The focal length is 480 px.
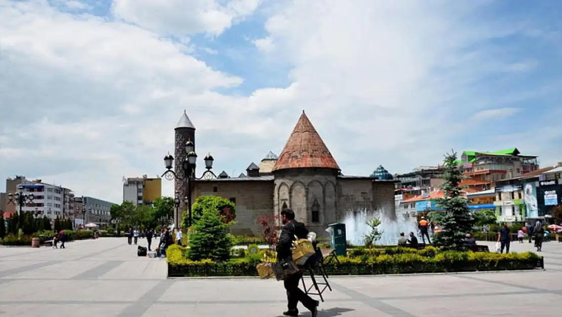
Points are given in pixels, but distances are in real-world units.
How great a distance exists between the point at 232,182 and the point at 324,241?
12.7 metres

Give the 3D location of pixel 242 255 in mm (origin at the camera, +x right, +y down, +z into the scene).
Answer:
(-1605, 4028, 19812)

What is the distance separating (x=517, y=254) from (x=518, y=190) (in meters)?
57.9

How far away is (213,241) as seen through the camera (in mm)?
15602

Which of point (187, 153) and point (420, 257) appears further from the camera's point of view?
point (187, 153)

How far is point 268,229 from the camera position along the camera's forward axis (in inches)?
736

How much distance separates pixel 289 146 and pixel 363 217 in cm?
925

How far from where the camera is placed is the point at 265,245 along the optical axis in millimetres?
35281

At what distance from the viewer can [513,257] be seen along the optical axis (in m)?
15.3

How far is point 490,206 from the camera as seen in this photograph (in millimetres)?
71750

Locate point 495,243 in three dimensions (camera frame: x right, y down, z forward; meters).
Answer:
(15.49, 6.14, 34.53)

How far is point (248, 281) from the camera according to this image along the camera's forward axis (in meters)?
13.8

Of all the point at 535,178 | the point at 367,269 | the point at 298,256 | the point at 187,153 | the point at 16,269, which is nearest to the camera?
the point at 298,256

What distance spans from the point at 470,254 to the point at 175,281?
9269 mm

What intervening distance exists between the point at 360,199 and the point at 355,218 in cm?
209

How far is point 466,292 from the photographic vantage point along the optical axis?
1066cm

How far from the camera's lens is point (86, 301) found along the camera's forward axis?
1005 cm

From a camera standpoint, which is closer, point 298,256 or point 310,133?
point 298,256

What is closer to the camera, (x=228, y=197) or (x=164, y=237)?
(x=164, y=237)

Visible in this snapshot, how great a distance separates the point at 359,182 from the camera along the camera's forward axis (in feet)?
144

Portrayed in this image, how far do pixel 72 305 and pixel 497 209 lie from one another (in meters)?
71.6

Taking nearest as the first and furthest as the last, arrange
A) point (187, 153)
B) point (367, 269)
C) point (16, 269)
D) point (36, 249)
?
point (367, 269) → point (16, 269) → point (187, 153) → point (36, 249)

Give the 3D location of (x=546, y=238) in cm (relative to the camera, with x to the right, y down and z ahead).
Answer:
(2045, 616, 3681)
